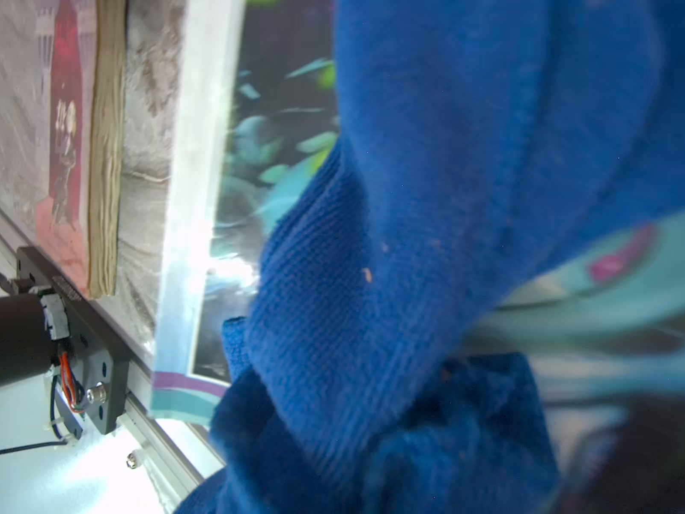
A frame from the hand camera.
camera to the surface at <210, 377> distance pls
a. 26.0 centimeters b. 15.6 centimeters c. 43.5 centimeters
b. 15.6 centimeters
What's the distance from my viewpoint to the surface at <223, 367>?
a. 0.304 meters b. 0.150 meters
b. 0.150 meters
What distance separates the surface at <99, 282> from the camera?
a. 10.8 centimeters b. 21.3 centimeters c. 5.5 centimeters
b. 21.3 centimeters
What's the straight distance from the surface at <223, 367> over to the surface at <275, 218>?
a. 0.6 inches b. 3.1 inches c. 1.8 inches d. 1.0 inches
b. 3.1 inches
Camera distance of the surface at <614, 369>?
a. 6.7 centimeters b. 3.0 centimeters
a. 6.7 centimeters
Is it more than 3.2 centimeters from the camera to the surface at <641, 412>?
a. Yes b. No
a. Yes
